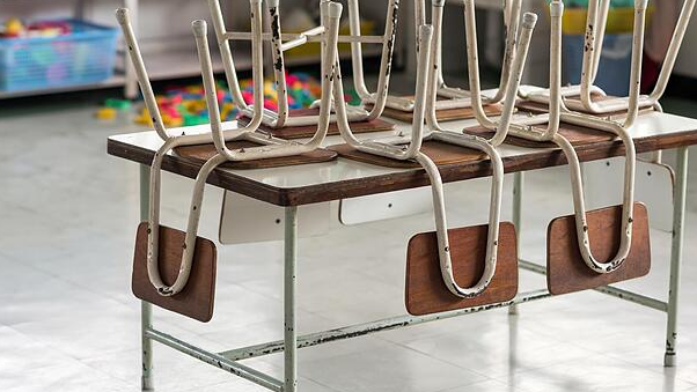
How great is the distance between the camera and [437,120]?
355 centimetres

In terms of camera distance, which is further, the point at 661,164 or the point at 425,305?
the point at 661,164

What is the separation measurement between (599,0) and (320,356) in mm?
1145

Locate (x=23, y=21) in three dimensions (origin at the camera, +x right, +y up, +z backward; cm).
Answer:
(-165, 89, -749)

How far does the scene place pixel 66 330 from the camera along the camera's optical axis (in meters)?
4.02

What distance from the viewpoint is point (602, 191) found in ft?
12.8

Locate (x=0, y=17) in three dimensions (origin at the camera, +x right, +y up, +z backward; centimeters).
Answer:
(-177, 91, -748)

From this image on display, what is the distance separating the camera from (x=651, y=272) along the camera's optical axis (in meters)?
4.64

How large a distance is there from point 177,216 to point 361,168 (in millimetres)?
2248

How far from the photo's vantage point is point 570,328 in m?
4.09

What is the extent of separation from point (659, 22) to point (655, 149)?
389 centimetres

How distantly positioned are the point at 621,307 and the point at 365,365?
0.92 m

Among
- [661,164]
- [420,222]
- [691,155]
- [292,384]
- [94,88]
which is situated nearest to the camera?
[292,384]

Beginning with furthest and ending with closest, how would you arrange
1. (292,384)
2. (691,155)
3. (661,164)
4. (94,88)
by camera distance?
(94,88)
(691,155)
(661,164)
(292,384)

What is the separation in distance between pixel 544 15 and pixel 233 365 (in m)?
4.43

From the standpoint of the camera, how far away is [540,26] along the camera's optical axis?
7446 mm

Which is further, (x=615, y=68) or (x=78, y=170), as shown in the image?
(x=615, y=68)

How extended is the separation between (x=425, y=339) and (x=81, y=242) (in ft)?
4.76

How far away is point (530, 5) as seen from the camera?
731 cm

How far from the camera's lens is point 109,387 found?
3.58 metres

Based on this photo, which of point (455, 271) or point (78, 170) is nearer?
point (455, 271)

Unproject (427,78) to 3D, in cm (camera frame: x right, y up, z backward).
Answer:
(17, 25, -316)

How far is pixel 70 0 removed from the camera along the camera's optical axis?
7714mm
